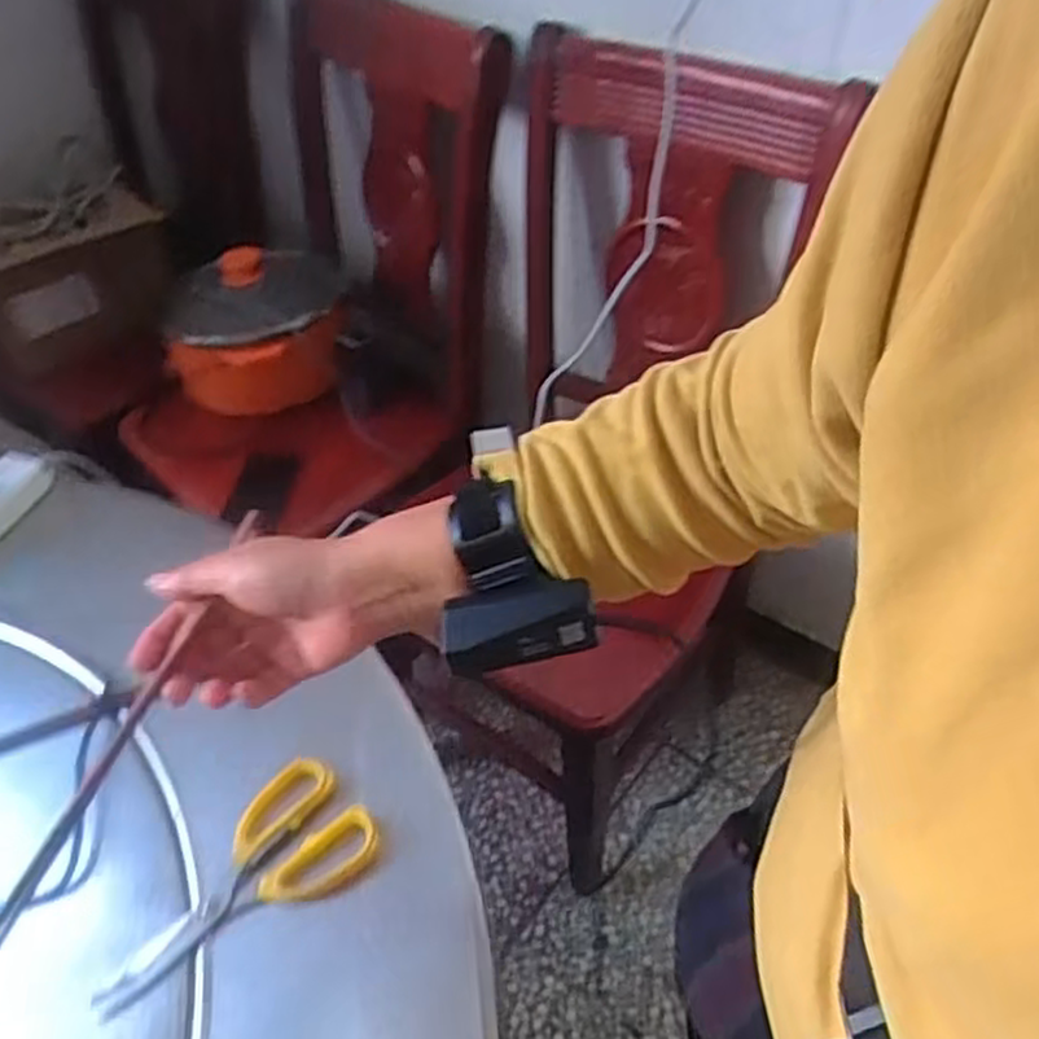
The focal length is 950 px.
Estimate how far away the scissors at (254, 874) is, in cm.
61.1
